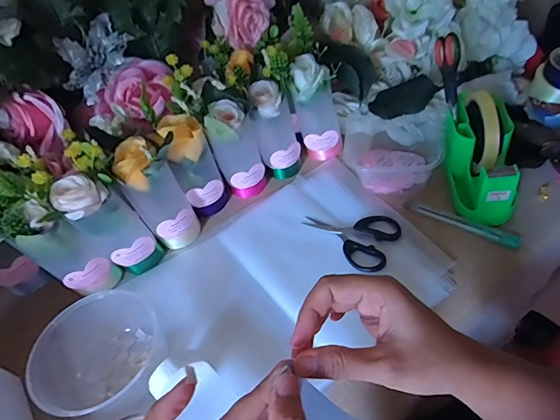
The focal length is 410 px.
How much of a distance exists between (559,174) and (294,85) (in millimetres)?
339

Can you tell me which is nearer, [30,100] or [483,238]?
[483,238]

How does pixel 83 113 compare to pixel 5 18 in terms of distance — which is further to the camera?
pixel 83 113

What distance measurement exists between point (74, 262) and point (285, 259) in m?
0.23

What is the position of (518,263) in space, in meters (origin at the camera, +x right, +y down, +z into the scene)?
(0.263, 0.059, 0.419)

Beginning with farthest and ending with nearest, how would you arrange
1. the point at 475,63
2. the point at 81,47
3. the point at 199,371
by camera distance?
the point at 475,63, the point at 81,47, the point at 199,371

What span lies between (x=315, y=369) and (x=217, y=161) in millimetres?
339

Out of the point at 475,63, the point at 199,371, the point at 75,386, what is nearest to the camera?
the point at 199,371

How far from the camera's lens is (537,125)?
0.50 metres

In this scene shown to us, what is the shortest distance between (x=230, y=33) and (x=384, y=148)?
0.782 feet

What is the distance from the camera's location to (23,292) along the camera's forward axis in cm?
54.1

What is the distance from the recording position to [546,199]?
45.8cm

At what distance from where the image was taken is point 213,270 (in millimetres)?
493

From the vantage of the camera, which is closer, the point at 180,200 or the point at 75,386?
the point at 75,386

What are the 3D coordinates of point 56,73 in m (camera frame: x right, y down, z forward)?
(-0.227, -0.141, 0.484)

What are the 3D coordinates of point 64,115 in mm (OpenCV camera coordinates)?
(-233, -104, 513)

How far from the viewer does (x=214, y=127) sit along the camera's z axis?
47.2 cm

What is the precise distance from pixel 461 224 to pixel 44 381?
0.46 meters

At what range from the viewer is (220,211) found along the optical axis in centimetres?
55.8

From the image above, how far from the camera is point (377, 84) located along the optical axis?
579mm

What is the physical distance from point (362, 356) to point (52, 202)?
0.33 m

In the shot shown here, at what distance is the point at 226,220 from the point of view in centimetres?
54.0

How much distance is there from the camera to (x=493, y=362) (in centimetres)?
25.3
